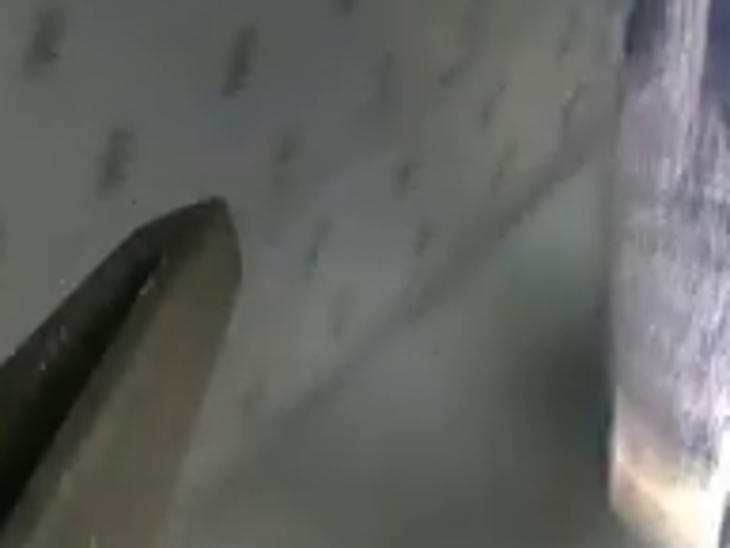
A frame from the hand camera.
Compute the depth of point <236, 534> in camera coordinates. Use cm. About 26.1 cm.
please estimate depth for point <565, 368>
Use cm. About 26.8 cm.
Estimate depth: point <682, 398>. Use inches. About 7.1 in.
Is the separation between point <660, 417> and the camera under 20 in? Yes.
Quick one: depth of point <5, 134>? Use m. About 0.189 m.
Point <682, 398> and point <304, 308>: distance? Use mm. About 98 mm.
